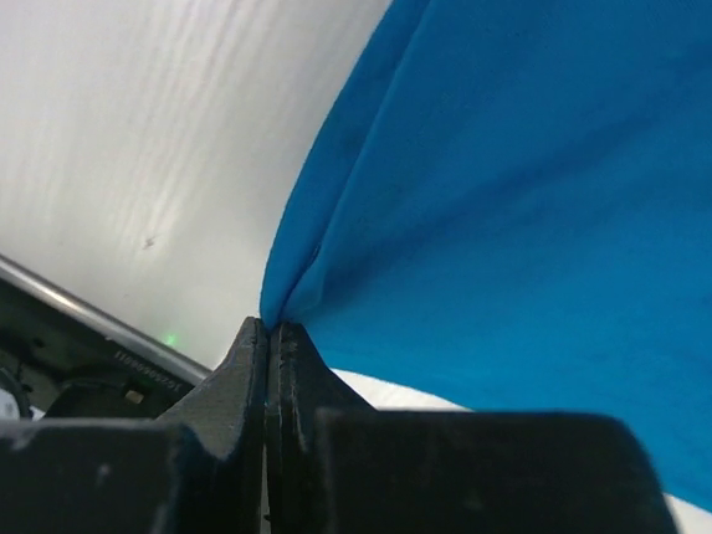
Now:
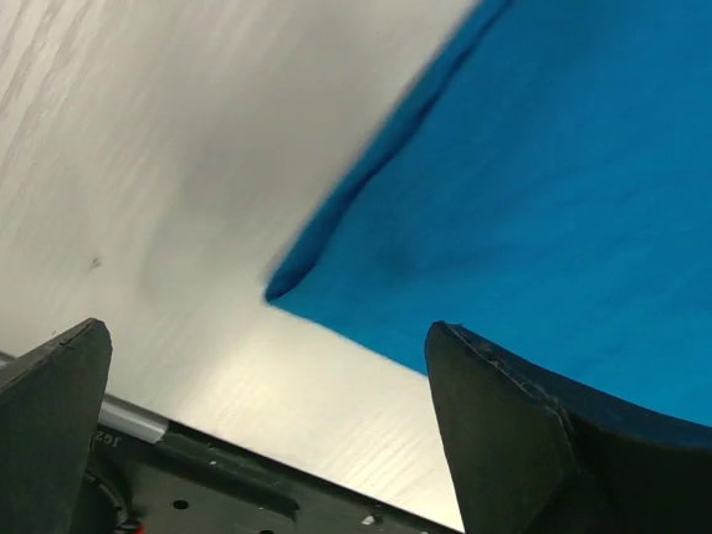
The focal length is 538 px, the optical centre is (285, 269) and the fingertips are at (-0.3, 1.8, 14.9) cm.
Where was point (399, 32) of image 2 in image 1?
[356, 21]
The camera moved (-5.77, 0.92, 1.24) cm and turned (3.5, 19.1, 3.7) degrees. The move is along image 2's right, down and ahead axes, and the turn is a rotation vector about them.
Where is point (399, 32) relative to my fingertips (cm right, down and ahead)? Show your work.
Match in image 1: (356, 21)
Lens distortion: small
Without the rotation = (356, 21) rotated by (-3.5, -19.1, -3.7) degrees = (160, 58)
Shift in x = 160 − 399 = -239 px
Pixels from centre = 160 − 285 = -125 px
Depth = (focal length × move right − pixels from centre × move ahead) ÷ shift = (538 × (-5.77) − (-125) × 1.24) ÷ (-239) = (-3104.26 − (-155)) ÷ (-239) = -2949.26 ÷ (-239) = 12.3 cm
Right of the camera = (x − centre x) × depth ÷ focal length = (399 − 285) × 12.3 ÷ 538 = 2.6 cm
Down from the camera = (y − centre y) × depth ÷ focal length = (32 − 269) × 12.3 ÷ 538 = -5.4 cm
From the fingertips = (right, down, depth) − fingertips = (2.6, -5.4, 12.3) − (-0.3, 1.8, 14.9) = (2.9, -7.2, -2.6) cm
Would the fingertips close on that exact spot? no
